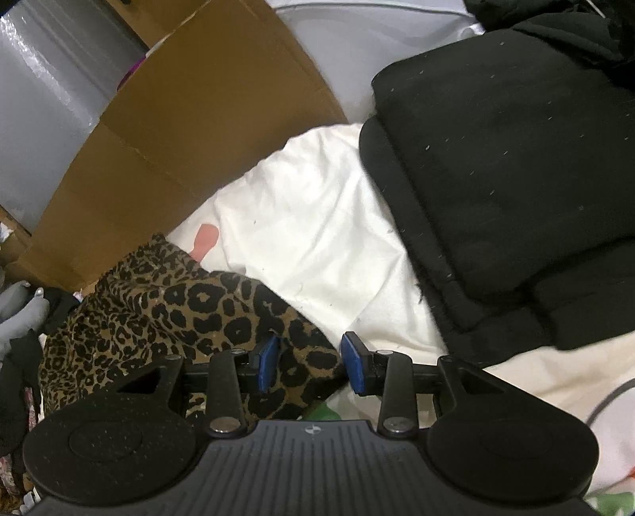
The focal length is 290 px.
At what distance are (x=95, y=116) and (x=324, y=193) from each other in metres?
0.476

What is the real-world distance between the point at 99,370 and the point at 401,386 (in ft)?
1.206

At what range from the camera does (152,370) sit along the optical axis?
7.8 centimetres

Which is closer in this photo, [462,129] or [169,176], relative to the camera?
[462,129]

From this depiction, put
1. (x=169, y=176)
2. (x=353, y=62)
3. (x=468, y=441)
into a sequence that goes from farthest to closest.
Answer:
(x=169, y=176) → (x=353, y=62) → (x=468, y=441)

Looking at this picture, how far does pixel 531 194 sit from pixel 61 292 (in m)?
0.922

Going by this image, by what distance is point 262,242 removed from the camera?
0.260m

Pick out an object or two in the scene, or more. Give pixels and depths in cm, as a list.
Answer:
- folded black garment (516, 167): 12.8 cm
- brown cardboard box (191, 127): 31.1 cm
- bedding (310, 222): 23.8 cm

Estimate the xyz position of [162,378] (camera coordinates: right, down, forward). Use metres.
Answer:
(-0.044, 0.032, 0.073)

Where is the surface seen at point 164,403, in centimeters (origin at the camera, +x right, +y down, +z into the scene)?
(-3.7, 3.4, 6.0)

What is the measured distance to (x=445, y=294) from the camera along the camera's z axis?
13.9 centimetres

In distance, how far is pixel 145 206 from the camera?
0.426 metres

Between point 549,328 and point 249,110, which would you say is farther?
point 249,110

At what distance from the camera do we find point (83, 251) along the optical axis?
0.513 m

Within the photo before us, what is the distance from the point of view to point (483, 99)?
0.519ft

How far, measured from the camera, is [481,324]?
0.408ft

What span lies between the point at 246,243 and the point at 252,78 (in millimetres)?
181

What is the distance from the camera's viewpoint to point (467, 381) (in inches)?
3.01
